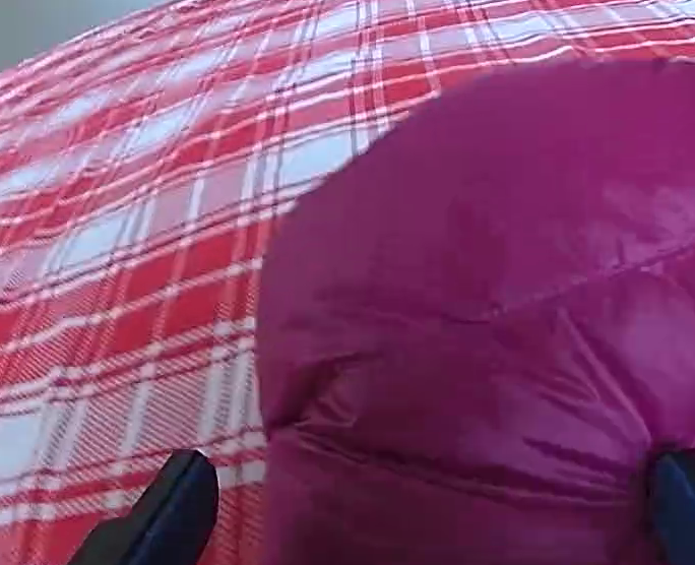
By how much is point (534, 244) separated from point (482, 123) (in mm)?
36

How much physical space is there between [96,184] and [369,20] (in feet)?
1.038

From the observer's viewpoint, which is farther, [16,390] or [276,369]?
[16,390]

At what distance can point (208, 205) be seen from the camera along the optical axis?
1.252 feet

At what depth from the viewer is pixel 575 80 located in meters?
0.134

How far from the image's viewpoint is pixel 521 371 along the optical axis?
10.7cm

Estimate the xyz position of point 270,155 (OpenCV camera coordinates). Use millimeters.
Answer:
(-51, -83, 405)

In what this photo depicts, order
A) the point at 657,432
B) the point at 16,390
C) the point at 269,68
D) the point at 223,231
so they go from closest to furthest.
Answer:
the point at 657,432
the point at 16,390
the point at 223,231
the point at 269,68

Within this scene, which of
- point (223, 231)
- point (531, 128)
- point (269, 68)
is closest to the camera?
point (531, 128)

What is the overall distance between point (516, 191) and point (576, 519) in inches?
2.51

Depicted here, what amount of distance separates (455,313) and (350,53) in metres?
0.461

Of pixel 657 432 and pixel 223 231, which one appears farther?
pixel 223 231

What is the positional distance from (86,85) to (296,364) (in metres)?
0.777

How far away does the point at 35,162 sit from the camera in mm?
584

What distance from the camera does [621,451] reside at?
102 mm

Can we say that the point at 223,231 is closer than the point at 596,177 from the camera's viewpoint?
No

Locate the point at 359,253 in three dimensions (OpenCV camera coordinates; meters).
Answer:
(0.002, -0.006, 0.132)

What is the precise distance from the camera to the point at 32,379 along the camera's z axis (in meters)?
0.306

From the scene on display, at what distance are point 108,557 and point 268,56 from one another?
1.911ft

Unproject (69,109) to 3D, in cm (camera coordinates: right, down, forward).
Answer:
(-34.9, -21.1, 70.3)

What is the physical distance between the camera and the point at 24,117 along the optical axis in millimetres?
770

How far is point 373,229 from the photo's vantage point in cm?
13.3

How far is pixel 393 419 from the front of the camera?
113 millimetres
